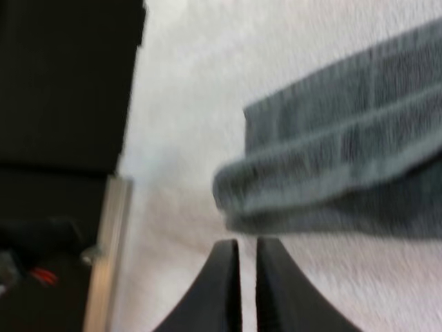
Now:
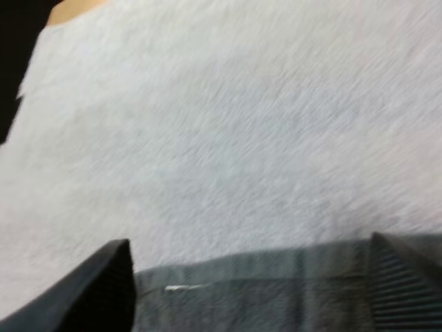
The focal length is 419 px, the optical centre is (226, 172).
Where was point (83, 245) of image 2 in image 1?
[204, 92]
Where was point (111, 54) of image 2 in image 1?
out of view
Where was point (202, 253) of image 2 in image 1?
[287, 68]
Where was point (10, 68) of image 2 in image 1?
out of view
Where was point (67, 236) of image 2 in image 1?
[192, 90]
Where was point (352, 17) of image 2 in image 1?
out of view
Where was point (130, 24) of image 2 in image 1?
out of view
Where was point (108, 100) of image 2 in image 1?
out of view
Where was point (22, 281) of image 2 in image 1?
[168, 130]
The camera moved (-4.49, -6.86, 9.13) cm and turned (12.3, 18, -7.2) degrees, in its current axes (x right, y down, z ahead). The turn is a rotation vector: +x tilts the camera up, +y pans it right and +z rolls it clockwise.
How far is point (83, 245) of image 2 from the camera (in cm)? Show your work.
Same point in image 1: (204, 92)
Lens distortion: small
Corrected for the turn = (204, 92) rotated by (-12.3, -18, 7.2) degrees = (72, 170)
Parallax in y = 170 − 245 = -75 px
Pixels from centre = 170 − 172 = -2 px
Depth = (focal length × move down − pixels from centre × move ahead) / parallax = (419 × (-6.86) − (-2) × 9.13) / (-75) = (-2874.34 − (-18.26)) / (-75) = -2856.08 / (-75) = 38.1 cm
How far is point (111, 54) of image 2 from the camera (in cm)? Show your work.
Same point in image 1: out of view, so can't triangulate
Depth by eye ≈ 49.9 cm
